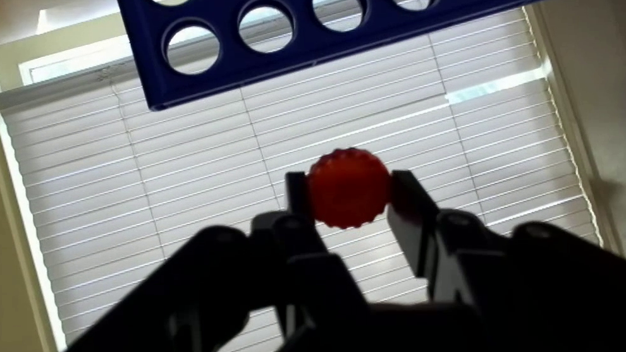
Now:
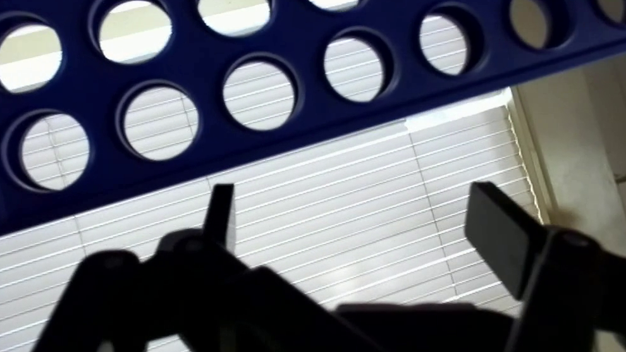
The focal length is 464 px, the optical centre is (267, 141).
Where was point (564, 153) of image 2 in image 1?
[606, 123]
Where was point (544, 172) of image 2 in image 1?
[585, 142]
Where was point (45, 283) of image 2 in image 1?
[118, 239]
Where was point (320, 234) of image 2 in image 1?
hidden
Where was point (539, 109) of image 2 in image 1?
[579, 80]
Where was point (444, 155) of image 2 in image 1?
[484, 125]
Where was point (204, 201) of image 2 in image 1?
[257, 168]
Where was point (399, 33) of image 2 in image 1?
out of view
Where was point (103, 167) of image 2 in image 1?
[229, 56]
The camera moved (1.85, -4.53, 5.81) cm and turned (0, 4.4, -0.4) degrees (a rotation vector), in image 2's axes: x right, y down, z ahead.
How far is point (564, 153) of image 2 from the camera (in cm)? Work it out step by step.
Match in image 1: (606, 123)
Lens distortion: small
Corrected for the turn = (606, 123) rotated by (0, -4.4, 0.4) degrees = (554, 126)
Disparity in y = 126 - 153 = -27 px
Pixels from centre = 126 - 141 = -15 px
Depth = (focal length * move down - pixels from centre * move ahead) / disparity = (464 * (-4.53) - (-15) * 5.81) / (-27) = (-2101.92 - (-87.15)) / (-27) = -2014.77 / (-27) = 74.6 cm
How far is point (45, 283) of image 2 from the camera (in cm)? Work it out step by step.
Match in image 1: (118, 239)
Lens distortion: small
Corrected for the turn = (118, 239) rotated by (0, -4.4, 0.4) degrees = (77, 241)
Disparity in y = 241 - 283 = -42 px
Pixels from centre = 241 - 141 = 100 px
Depth = (focal length * move down - pixels from centre * move ahead) / disparity = (464 * (-4.53) - 100 * 5.81) / (-42) = (-2101.92 - 581) / (-42) = -2682.92 / (-42) = 63.9 cm
